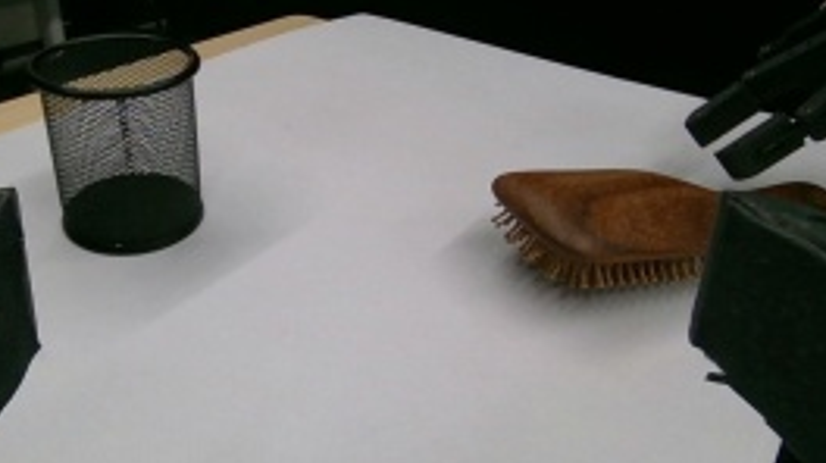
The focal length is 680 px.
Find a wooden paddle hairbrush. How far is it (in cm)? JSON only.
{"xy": [627, 214], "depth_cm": 34.1}
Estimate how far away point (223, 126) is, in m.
0.525
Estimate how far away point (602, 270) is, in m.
0.347
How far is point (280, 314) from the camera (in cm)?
34.1
